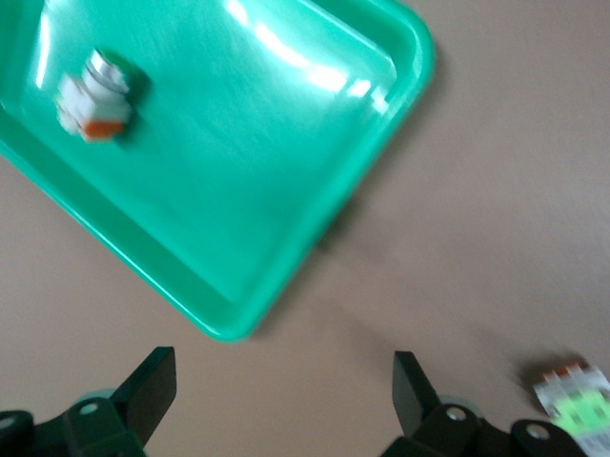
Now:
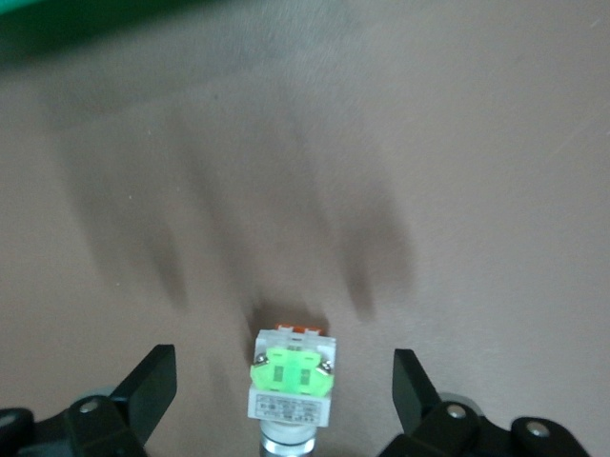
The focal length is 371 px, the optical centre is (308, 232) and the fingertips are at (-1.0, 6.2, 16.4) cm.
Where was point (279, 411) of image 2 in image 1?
[599, 446]
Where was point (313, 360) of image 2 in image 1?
[595, 395]
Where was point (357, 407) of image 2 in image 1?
out of view
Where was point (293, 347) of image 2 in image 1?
[571, 392]
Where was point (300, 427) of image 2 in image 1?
out of view
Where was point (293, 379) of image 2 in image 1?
[591, 417]
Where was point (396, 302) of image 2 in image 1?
out of view
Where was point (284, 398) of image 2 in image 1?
[596, 435]
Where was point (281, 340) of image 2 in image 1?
[560, 392]
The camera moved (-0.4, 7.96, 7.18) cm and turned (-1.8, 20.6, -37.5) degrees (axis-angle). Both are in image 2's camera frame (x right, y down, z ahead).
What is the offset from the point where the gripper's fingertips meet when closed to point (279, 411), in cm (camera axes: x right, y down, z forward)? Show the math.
Match in image 1: (599, 446)
Lens distortion: small
Corrected for the turn = (599, 446) rotated by (1.8, -20.6, 37.5) degrees = (280, 483)
Parallax in y = 483 − 411 = 72 px
Pixels from centre = 483 − 232 = 251 px
Depth = (focal length × move down − pixels from centre × move ahead) ÷ parallax = (371 × 7.96 − 251 × 7.18) ÷ 72 = (2953.16 − 1802.18) ÷ 72 = 1150.98 ÷ 72 = 16.0 cm
Right of the camera = (x − centre x) × depth ÷ focal length = (279 − 308) × 16.0 ÷ 371 = -1.3 cm
Down from the camera = (y − centre y) × depth ÷ focal length = (411 − 232) × 16.0 ÷ 371 = 7.7 cm
Offset = (right, down, depth) − fingertips = (-1.3, 7.7, 16.0) − (-1.0, 6.2, 16.4) = (-0.3, 1.5, -0.4) cm
Would closing now pinch that exact spot? maybe
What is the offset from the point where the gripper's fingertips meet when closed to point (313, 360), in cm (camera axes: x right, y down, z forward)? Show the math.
Match in image 1: (595, 395)
Lens distortion: small
Corrected for the turn = (595, 395) rotated by (1.8, -20.6, 37.5) degrees = (304, 444)
Parallax in y = 444 − 360 = 84 px
Pixels from centre = 444 − 232 = 212 px
Depth = (focal length × move down − pixels from centre × move ahead) ÷ parallax = (371 × 7.96 − 212 × 7.18) ÷ 84 = (2953.16 − 1522.16) ÷ 84 = 1431 ÷ 84 = 17.0 cm
Right of the camera = (x − centre x) × depth ÷ focal length = (313 − 308) × 17.0 ÷ 371 = 0.2 cm
Down from the camera = (y − centre y) × depth ÷ focal length = (360 − 232) × 17.0 ÷ 371 = 5.9 cm
Offset = (right, down, depth) − fingertips = (0.2, 5.9, 17.0) − (-1.0, 6.2, 16.4) = (1.2, -0.3, 0.6) cm
Would closing now pinch that exact spot? maybe
